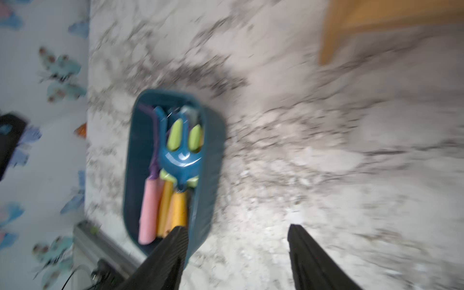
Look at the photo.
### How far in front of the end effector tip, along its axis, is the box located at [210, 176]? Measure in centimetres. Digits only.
11.7

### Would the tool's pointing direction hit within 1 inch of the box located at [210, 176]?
no

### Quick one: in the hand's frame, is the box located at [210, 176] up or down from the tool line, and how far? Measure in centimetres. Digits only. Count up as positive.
-4.7

